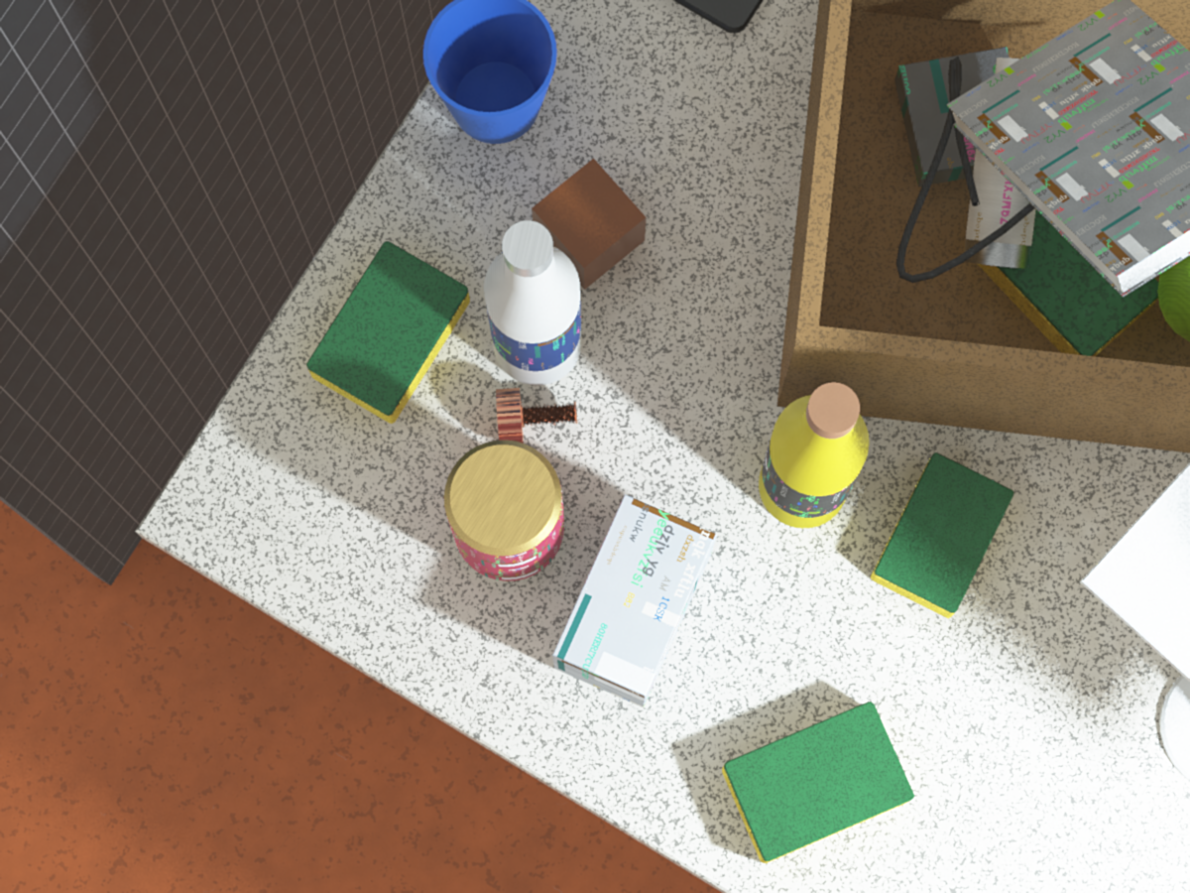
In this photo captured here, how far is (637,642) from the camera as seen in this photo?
5.250ft

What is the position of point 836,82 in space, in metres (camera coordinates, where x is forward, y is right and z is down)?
(1.575, 0.150, -0.226)

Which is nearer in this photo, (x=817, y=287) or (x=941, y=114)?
(x=817, y=287)

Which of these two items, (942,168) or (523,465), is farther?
(942,168)

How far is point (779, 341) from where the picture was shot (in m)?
1.72

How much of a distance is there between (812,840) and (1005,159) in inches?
17.60

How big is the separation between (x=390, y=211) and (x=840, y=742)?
1.555ft

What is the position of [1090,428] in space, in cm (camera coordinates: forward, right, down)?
(166.3, 32.6, -1.2)

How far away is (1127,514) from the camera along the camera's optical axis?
169.1 cm

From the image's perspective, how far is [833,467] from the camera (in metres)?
1.53

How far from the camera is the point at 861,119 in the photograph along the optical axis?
1.75 meters

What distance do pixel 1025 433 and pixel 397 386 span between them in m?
0.42

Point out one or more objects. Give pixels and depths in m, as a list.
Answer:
- can [505, 510]: 1.581 m

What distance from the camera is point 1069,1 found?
1704 millimetres

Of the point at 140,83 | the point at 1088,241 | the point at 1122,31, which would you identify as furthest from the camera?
the point at 140,83

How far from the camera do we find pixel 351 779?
2587 millimetres

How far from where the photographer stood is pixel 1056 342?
5.583 feet

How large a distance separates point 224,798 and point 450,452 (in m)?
0.99
